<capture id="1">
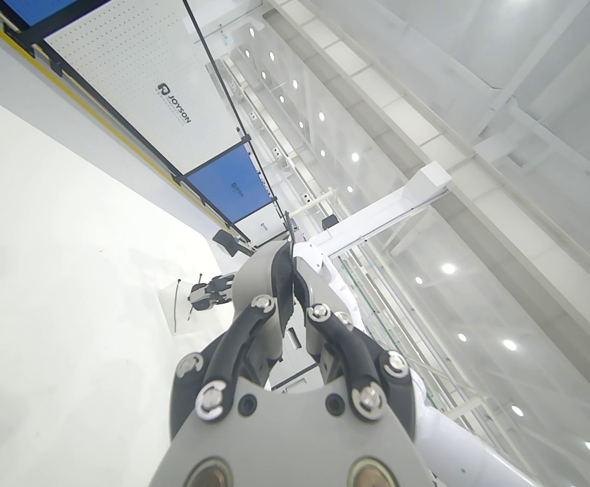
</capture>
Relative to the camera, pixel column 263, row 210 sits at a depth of 3.7 m.
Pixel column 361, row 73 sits 3.3 m from the camera.
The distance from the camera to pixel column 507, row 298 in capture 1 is 2.8 m.
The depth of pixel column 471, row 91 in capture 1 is 2.3 m.
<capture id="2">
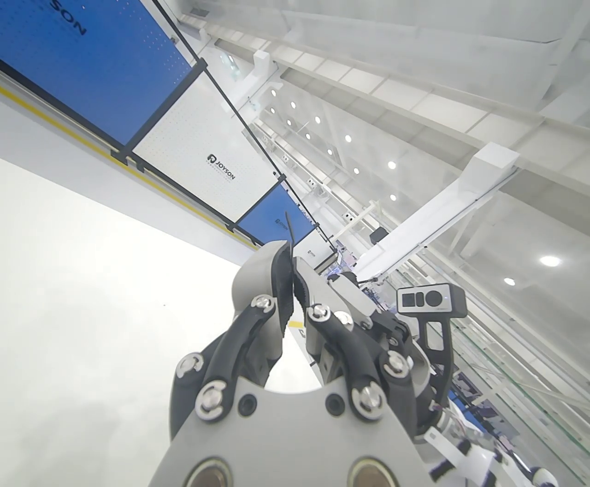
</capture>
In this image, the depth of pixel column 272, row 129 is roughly 6.2 m.
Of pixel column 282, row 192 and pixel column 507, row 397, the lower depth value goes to pixel column 282, row 192.
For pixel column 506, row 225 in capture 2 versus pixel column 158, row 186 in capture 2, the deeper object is pixel column 506, row 225 in capture 2.
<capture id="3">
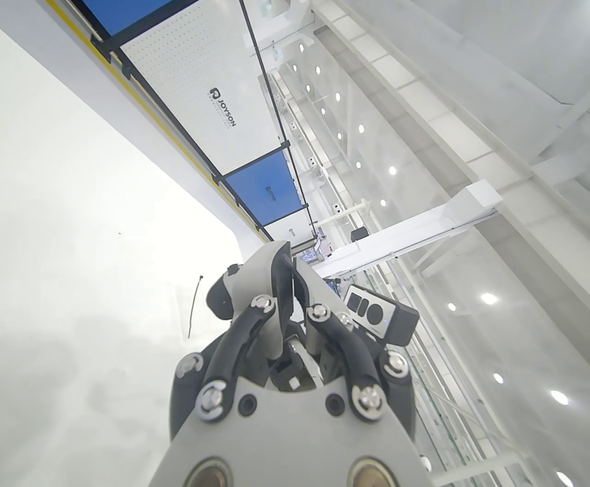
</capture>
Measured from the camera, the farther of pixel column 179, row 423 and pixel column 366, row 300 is pixel column 366, row 300.
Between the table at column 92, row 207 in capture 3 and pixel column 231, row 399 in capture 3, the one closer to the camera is pixel column 231, row 399 in capture 3.
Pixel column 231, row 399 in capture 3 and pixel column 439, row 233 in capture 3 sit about 3.5 m from each other.
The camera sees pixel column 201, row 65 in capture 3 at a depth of 1.6 m.
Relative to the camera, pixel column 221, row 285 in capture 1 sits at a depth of 0.4 m.
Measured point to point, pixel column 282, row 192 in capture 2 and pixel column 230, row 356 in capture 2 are 2.8 m apart.
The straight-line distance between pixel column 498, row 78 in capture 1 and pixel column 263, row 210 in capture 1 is 3.3 m.
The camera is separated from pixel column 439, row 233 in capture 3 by 2.8 m.
